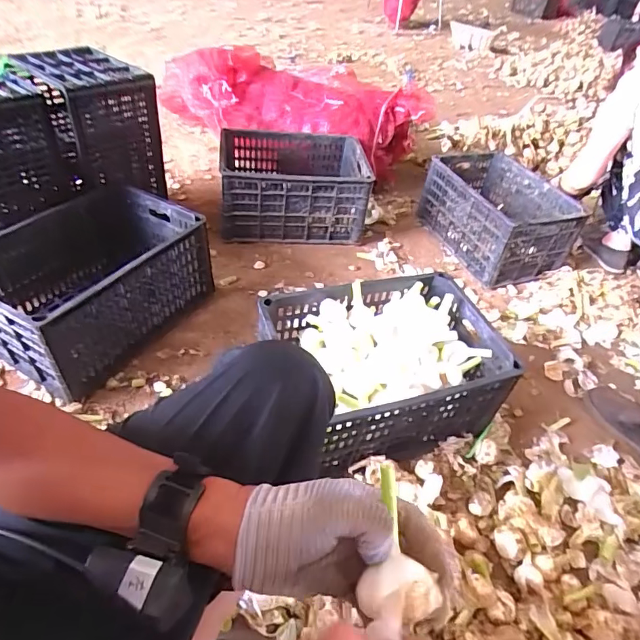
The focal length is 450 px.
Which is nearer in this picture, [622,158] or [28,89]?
[28,89]

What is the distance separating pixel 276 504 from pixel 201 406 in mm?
142

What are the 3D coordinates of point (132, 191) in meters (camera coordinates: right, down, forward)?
(-0.462, -0.317, 1.108)

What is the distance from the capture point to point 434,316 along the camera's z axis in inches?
38.55

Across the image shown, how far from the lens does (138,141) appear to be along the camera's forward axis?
46.24 inches

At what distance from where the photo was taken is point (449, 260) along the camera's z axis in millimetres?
1459

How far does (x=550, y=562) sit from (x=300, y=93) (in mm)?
1429

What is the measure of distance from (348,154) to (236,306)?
0.69m

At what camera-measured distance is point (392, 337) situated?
0.90 m

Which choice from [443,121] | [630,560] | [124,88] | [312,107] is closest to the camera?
[630,560]

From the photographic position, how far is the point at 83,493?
0.33 metres

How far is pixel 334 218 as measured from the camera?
1.39m

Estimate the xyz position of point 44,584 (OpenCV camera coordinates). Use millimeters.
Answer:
(-209, 200, 340)

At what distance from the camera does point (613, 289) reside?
1.31 metres

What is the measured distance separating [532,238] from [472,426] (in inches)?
25.86

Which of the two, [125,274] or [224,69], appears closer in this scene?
[125,274]

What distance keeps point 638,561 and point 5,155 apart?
4.769 feet

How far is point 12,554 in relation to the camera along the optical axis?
344mm

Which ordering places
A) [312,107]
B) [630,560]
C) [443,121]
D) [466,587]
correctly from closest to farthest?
[466,587] → [630,560] → [312,107] → [443,121]

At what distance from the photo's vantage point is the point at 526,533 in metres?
0.79

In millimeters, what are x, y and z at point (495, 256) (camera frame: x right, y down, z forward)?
(514, -185, 1312)

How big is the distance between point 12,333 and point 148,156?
1.967ft

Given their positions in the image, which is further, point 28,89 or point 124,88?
point 124,88
